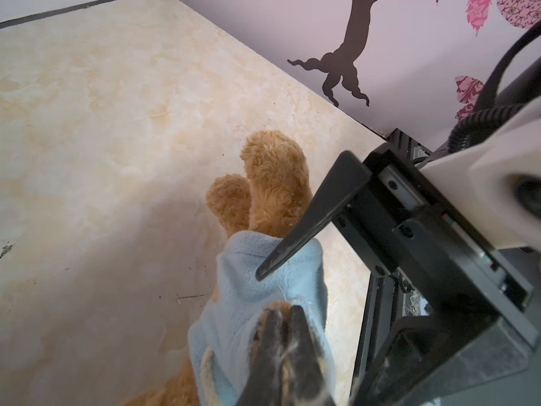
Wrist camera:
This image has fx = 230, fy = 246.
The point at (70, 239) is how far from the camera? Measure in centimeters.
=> about 27.2 centimeters
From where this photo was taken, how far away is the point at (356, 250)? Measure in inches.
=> about 6.6 inches
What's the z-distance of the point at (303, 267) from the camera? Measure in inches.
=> about 5.3 inches
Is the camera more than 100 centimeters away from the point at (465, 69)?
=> no
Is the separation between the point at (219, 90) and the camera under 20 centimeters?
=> no
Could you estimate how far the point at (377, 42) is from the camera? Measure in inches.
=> about 19.8 inches
